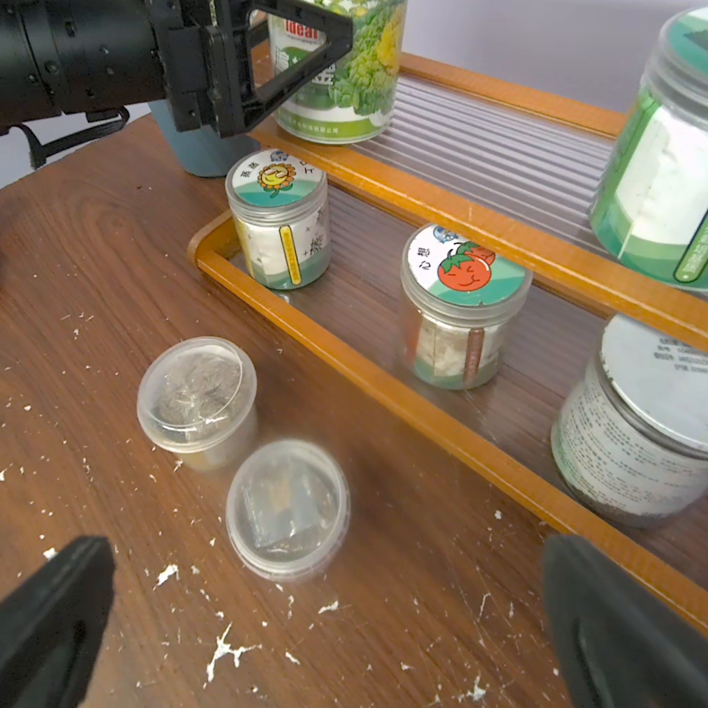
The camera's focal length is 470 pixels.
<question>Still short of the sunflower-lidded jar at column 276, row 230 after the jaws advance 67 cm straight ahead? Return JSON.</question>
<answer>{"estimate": false}</answer>
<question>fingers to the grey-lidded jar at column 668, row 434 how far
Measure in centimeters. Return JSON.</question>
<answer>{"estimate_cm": 20.9}</answer>
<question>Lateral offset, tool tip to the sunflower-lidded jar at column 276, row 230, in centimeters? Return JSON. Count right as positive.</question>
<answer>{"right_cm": -2.8}</answer>
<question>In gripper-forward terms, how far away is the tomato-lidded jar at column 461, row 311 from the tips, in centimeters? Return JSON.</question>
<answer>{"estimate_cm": 20.2}</answer>
